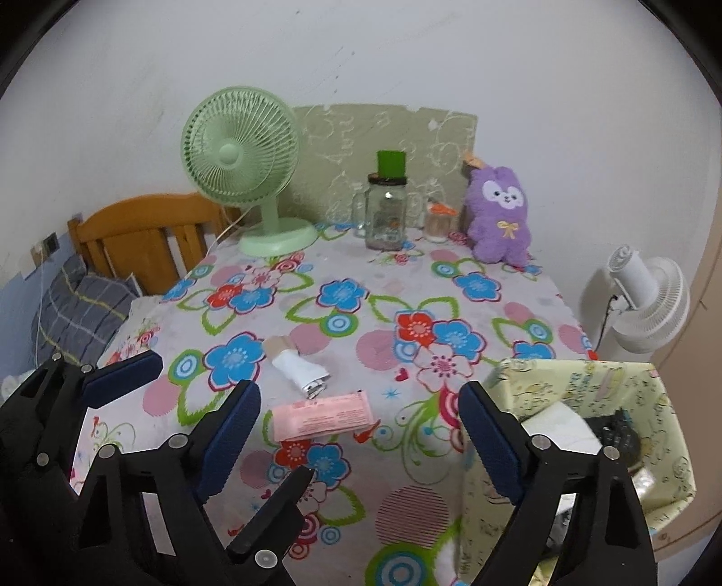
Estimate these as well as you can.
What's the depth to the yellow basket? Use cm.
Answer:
17.1
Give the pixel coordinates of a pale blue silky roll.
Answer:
Not in frame
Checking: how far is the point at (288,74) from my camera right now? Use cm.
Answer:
43.1
